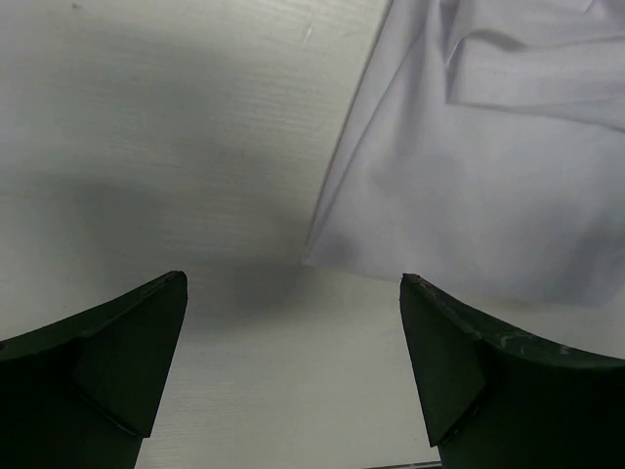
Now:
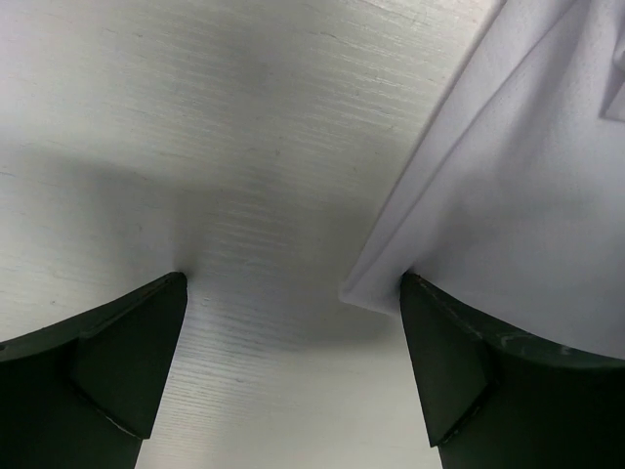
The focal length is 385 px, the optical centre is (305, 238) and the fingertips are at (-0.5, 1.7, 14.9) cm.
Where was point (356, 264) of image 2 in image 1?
[310, 232]
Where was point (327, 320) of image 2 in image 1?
[294, 284]
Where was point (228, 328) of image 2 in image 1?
[205, 307]
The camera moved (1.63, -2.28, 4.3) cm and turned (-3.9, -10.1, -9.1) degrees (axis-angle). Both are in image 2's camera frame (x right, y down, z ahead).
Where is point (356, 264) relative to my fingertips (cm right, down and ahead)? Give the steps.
Match in image 1: (310, 232)
Lens distortion: small
Corrected for the turn = (310, 232) rotated by (3.9, 10.1, 9.1) degrees = (382, 212)
Parallax in y = 212 − 264 = -52 px
Pixels from centre = 212 − 238 = -26 px
Depth = (focal length × move down − pixels from centre × move ahead) / parallax = (385 × (-2.28) − (-26) × 4.3) / (-52) = (-877.8 − (-111.8)) / (-52) = -766 / (-52) = 14.7 cm
Right of the camera = (x − centre x) × depth / focal length = (356 − 305) × 14.7 / 385 = 1.9 cm
Down from the camera = (y − centre y) × depth / focal length = (264 − 238) × 14.7 / 385 = 1.0 cm
From the fingertips = (right, down, depth) − fingertips = (1.9, 1.0, 14.7) − (-0.5, 1.7, 14.9) = (2.4, -0.7, -0.2) cm
If I closed now, would that point be between the fingertips? maybe
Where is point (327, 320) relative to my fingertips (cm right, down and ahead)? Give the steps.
Match in image 1: (294, 284)
Lens distortion: small
Corrected for the turn = (294, 284) rotated by (3.9, 10.1, 9.1) degrees = (357, 261)
Parallax in y = 261 − 320 = -59 px
Pixels from centre = 261 − 238 = 23 px
Depth = (focal length × move down − pixels from centre × move ahead) / parallax = (385 × (-2.28) − 23 × 4.3) / (-59) = (-877.8 − 98.9) / (-59) = -976.7 / (-59) = 16.6 cm
Right of the camera = (x − centre x) × depth / focal length = (327 − 305) × 16.6 / 385 = 0.9 cm
Down from the camera = (y − centre y) × depth / focal length = (320 − 238) × 16.6 / 385 = 3.5 cm
From the fingertips = (right, down, depth) − fingertips = (0.9, 3.5, 16.6) − (-0.5, 1.7, 14.9) = (1.4, 1.8, 1.7) cm
If I closed now, would that point be between the fingertips? no
